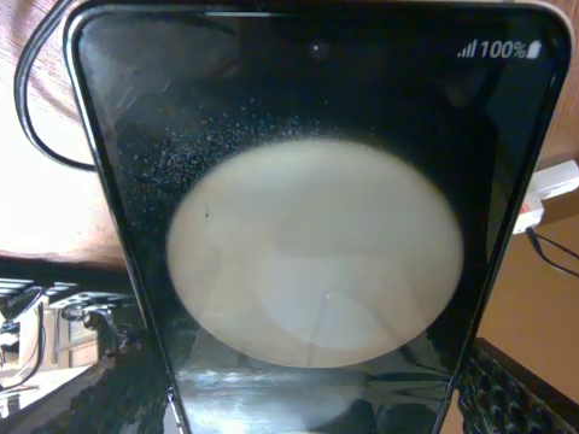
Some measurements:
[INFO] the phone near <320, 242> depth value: 7.5 centimeters
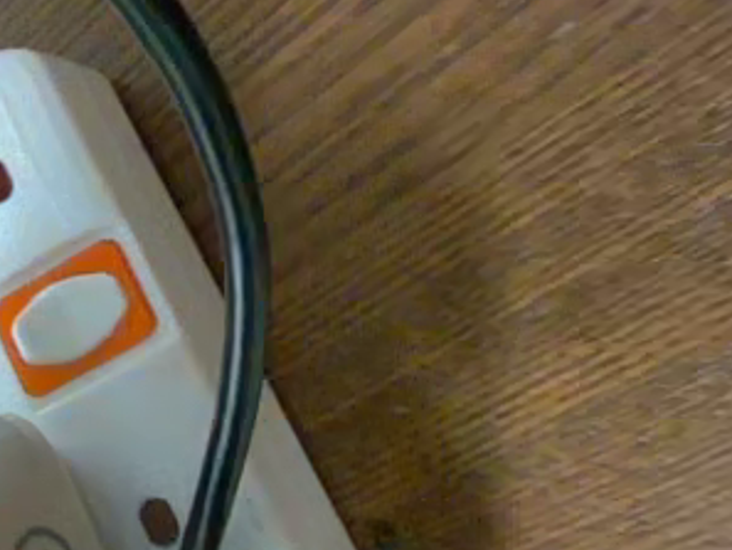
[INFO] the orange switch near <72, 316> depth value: 11.4 centimeters
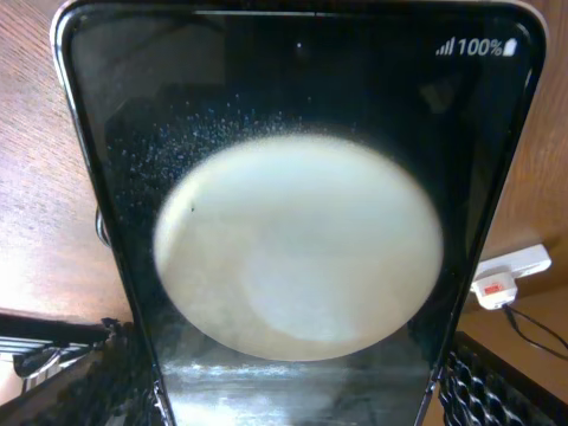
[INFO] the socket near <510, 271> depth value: 50.2 centimeters
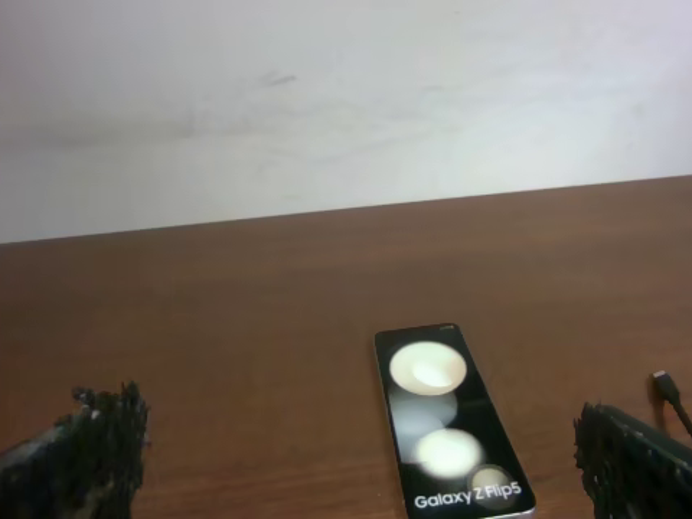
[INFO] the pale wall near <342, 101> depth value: 57.3 centimeters
